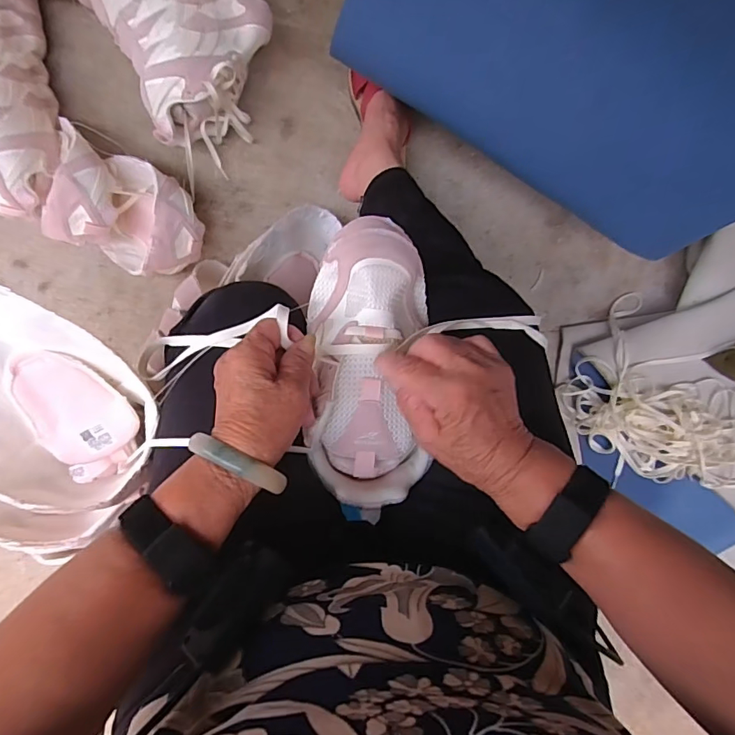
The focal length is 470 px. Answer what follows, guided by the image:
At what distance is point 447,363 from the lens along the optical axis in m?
0.316

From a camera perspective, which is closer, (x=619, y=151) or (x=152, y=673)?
(x=152, y=673)

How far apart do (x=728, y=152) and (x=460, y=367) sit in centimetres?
51.6

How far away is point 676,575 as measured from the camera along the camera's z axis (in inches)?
9.98

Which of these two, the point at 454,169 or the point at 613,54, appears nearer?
the point at 613,54

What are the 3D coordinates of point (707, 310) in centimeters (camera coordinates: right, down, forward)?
(54.7, -9.2, 75.5)

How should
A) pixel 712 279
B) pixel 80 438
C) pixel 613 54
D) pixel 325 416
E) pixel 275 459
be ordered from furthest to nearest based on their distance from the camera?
pixel 712 279 > pixel 613 54 > pixel 80 438 > pixel 325 416 > pixel 275 459

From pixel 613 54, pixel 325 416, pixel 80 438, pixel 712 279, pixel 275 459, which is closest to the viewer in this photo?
pixel 275 459

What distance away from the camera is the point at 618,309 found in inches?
30.66

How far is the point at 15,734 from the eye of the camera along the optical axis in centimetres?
20.0

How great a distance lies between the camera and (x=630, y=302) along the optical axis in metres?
0.789

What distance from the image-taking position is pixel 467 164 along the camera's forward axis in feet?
2.536

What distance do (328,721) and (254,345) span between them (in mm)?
205

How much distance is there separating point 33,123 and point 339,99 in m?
0.431

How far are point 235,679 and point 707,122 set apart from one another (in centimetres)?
75.2

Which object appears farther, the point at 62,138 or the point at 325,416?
the point at 62,138

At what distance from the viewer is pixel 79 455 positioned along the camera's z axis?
0.439 m

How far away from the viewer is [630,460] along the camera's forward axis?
2.480 ft

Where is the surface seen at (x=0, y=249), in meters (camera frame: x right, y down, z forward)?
(-0.557, -0.180, 0.714)

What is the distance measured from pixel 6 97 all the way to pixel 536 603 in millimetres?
830

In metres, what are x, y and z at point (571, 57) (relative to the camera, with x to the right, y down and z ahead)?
(0.272, -0.415, 0.628)

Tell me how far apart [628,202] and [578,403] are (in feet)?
1.011

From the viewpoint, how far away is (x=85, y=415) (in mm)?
429
